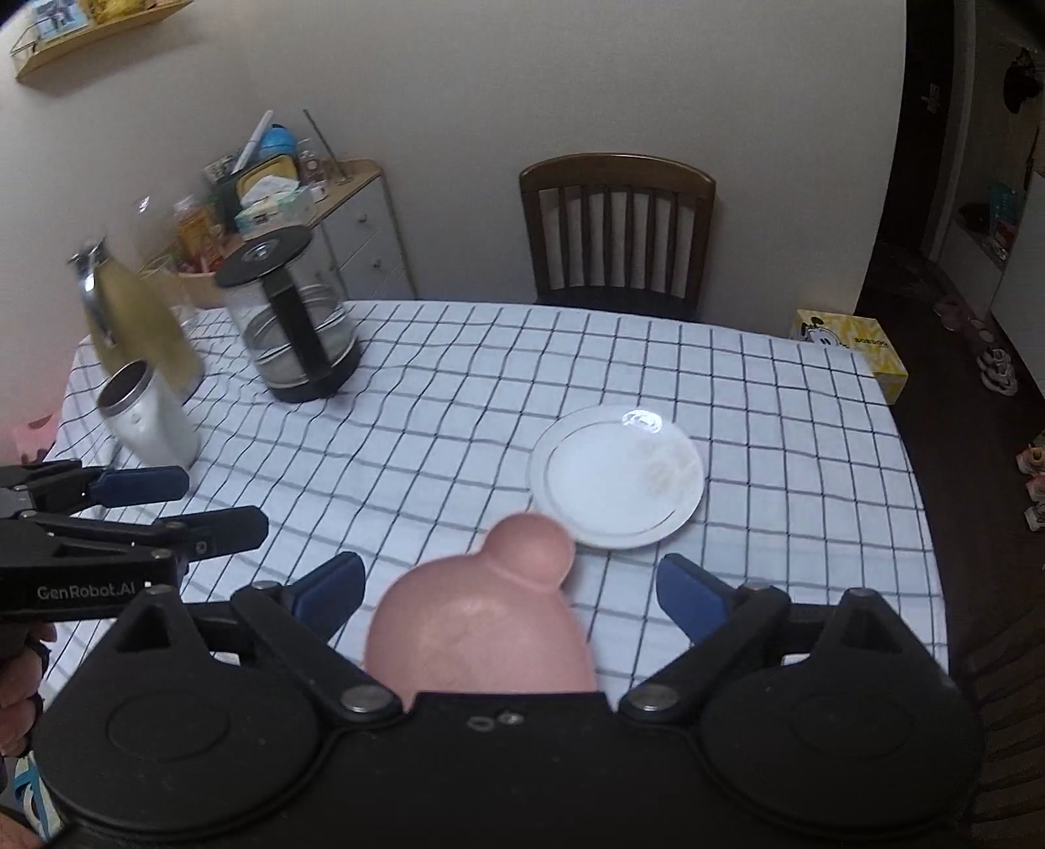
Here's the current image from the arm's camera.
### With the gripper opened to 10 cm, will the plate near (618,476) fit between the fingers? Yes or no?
no

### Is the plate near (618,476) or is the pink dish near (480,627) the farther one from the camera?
the plate

